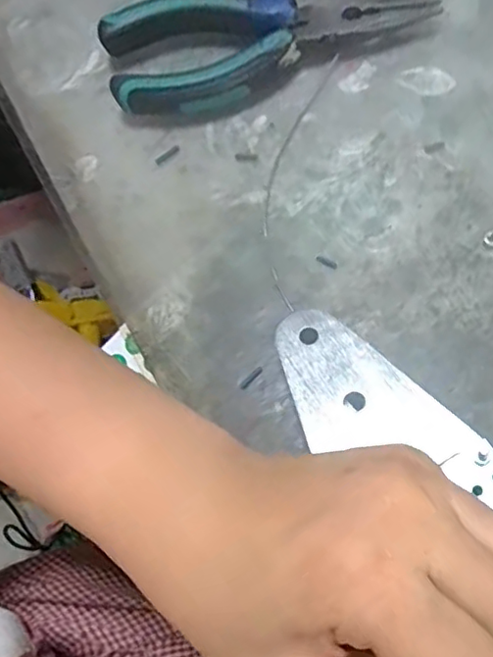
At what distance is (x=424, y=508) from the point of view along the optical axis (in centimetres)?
12.9

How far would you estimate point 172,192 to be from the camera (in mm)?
311

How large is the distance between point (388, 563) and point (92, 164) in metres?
0.26

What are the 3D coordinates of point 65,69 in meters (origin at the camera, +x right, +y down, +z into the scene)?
(-0.080, -0.119, 0.347)

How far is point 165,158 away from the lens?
31.7 cm

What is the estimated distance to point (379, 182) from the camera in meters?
0.29

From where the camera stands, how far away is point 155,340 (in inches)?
11.15

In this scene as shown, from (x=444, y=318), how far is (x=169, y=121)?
16.5 centimetres

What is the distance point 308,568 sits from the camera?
12.1 centimetres

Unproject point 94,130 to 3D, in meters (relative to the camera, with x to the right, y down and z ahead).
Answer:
(-0.065, -0.088, 0.331)

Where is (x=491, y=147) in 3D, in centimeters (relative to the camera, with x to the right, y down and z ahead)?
(12.3, -8.5, 28.6)

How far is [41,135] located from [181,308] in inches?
4.44

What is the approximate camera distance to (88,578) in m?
0.37

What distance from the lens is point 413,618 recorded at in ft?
0.36

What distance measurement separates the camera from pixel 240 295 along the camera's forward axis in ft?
0.93
